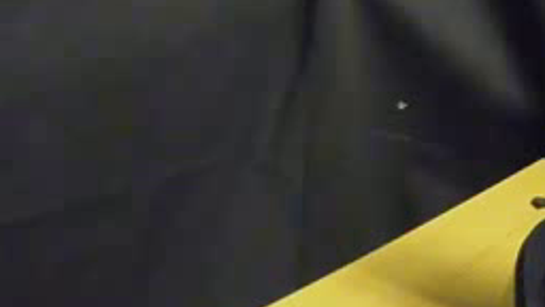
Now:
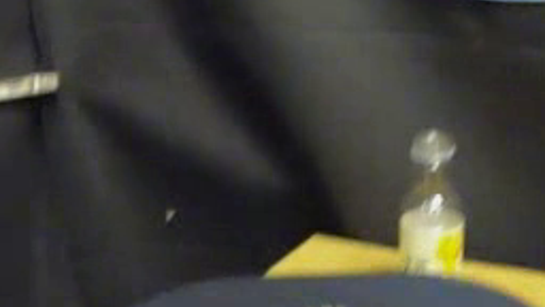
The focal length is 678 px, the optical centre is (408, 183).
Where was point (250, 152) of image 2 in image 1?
[504, 71]
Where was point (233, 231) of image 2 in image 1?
[456, 135]
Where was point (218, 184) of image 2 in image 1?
[464, 92]
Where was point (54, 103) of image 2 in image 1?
out of view
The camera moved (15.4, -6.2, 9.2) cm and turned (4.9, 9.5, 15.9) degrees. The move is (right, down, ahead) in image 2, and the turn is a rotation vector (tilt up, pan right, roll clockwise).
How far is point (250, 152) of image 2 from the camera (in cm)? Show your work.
Same point in image 1: (504, 71)
Lens distortion: too large to triangulate
Depth ≈ 90.1 cm
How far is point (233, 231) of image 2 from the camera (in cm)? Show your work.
Same point in image 1: (456, 135)
Lens distortion: too large to triangulate
Depth ≈ 93.5 cm
